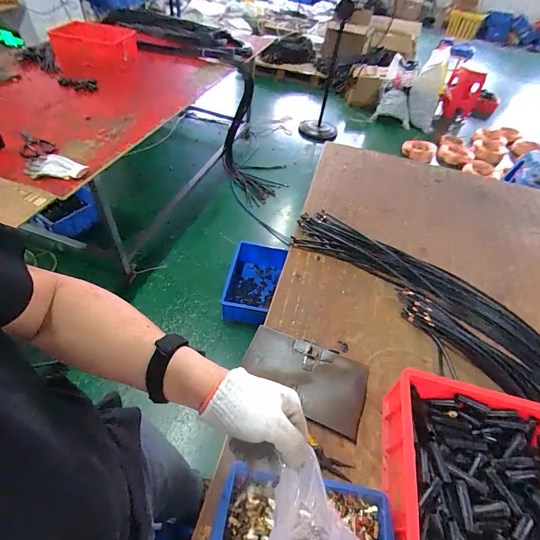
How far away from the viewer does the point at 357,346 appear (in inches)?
34.06

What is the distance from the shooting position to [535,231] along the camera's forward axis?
4.195 ft

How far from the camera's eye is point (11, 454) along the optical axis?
0.24 meters

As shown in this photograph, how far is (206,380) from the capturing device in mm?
364

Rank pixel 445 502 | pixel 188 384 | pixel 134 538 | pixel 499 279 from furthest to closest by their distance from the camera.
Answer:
pixel 499 279 → pixel 445 502 → pixel 134 538 → pixel 188 384

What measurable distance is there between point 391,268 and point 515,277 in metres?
0.46

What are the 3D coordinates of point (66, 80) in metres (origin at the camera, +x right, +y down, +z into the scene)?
(-1.083, -1.006, 1.696)

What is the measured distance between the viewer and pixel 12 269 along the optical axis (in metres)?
0.32

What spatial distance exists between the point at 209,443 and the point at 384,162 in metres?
1.46

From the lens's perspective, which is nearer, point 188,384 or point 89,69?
point 188,384

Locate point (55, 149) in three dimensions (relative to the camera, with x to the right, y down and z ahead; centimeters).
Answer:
(-86.8, -48.6, 129.1)

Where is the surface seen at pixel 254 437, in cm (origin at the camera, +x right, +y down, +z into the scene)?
(-1.6, 17.2, 32.6)

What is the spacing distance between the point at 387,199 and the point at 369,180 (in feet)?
0.49

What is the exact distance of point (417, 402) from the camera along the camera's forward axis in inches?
26.23

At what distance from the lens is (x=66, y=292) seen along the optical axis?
0.39 m

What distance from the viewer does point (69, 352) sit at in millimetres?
385

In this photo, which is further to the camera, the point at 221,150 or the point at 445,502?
the point at 221,150

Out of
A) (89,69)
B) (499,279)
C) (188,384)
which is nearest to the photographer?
(188,384)

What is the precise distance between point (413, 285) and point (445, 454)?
519 mm

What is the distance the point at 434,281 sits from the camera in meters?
1.03

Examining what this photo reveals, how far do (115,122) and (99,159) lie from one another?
1.273ft

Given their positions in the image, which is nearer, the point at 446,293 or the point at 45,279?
the point at 45,279

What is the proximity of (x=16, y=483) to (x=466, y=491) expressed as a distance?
0.66m
